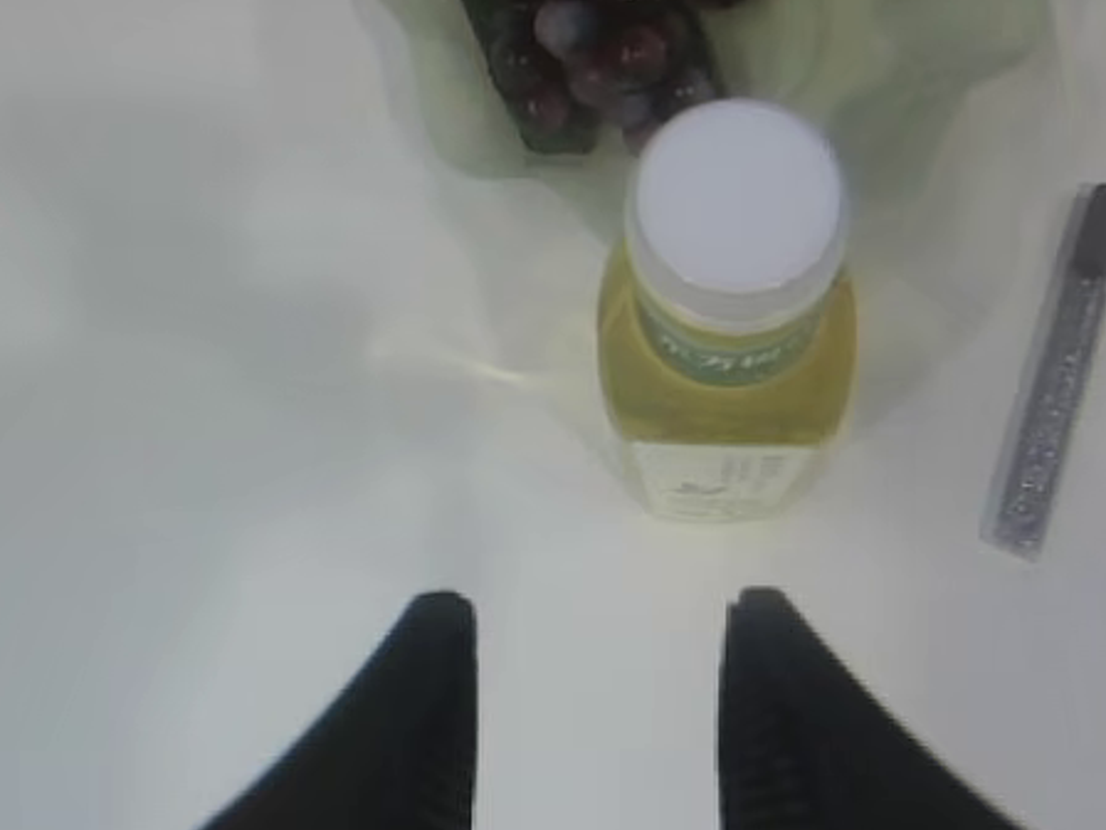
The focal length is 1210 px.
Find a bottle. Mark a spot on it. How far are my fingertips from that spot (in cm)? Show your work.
Where the fingertips would meet: at (595, 674), depth ~ 12.0 cm
Bottle: at (729, 314), depth ~ 22.1 cm
Ahead = object depth - fingertip depth = 22.1 - 12.0 = 10.1 cm
Right of the fingertips ~ 2.6 cm
Down from the fingertips ~ -3.9 cm
Distance = sqrt(ahead**2 + right**2 + down**2) = sqrt(10.1**2 + 2.6**2 + (-3.9)**2) = 11.1 cm
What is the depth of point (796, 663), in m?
0.101
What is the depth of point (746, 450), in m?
0.283
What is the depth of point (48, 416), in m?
0.432
